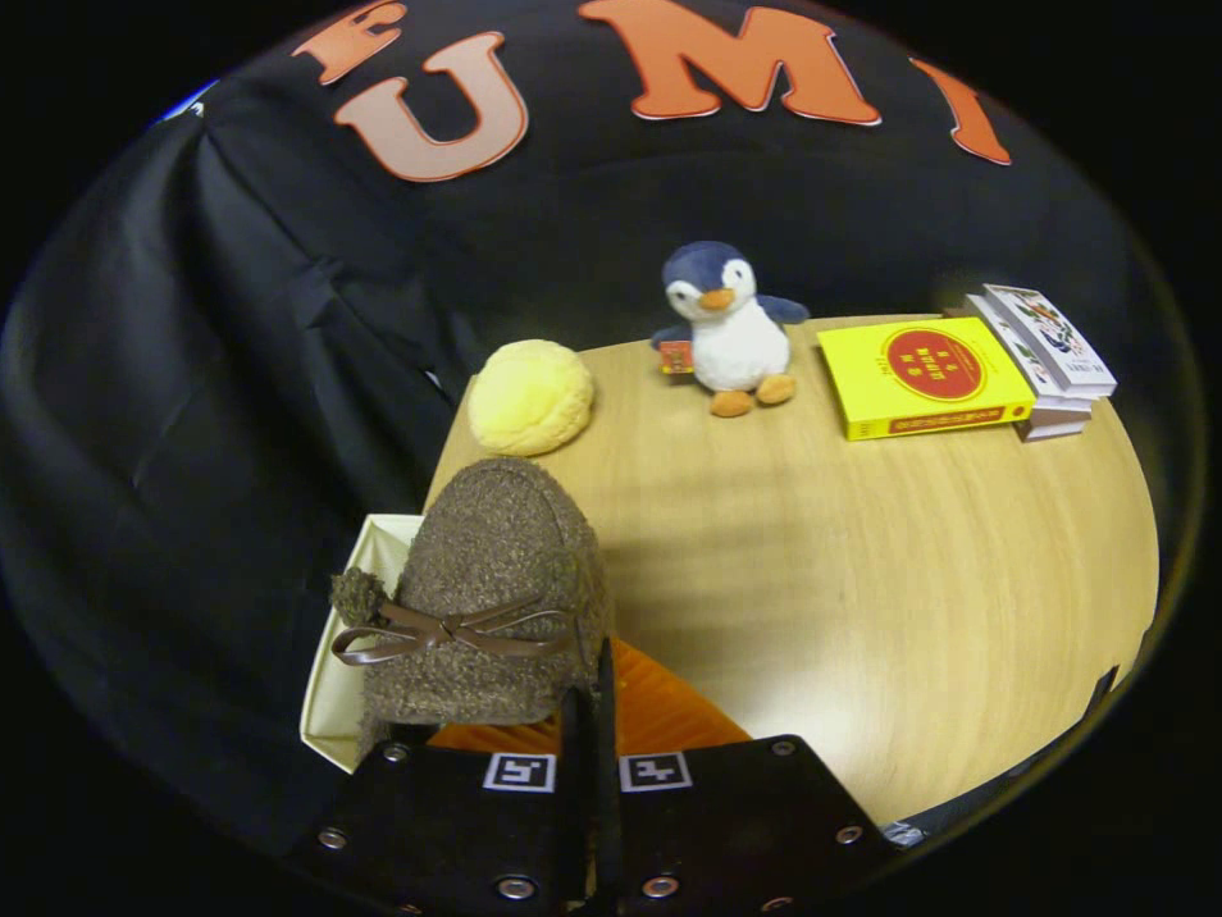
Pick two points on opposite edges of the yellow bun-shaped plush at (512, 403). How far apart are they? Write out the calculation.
True size ≈ 16.5 cm
Endpoints: (467, 420), (592, 375)
Apparent size = √((592 - 467)² + (420 - 375)²) = 133 px
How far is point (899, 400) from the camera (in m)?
0.370
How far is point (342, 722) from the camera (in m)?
0.265
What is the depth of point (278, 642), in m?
0.556
